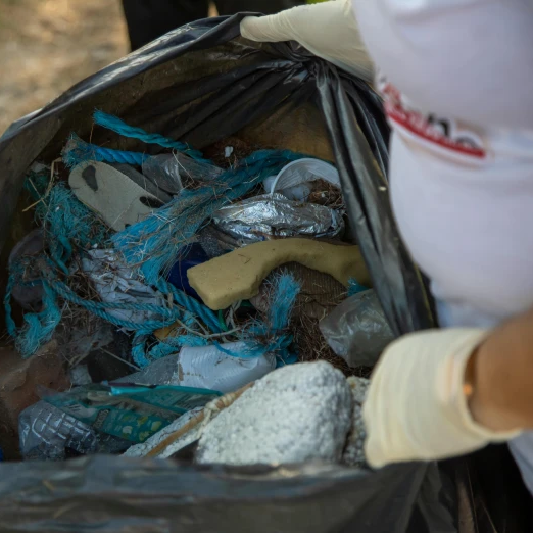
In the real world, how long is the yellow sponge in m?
Approximately 0.170 metres.
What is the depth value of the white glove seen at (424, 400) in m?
Approximately 0.715 metres.
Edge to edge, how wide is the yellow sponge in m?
Approximately 0.050 metres.
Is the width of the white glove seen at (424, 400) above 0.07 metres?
Yes.
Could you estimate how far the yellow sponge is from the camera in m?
Approximately 1.037 metres.
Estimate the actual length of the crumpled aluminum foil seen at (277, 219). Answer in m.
Approximately 0.131 metres.
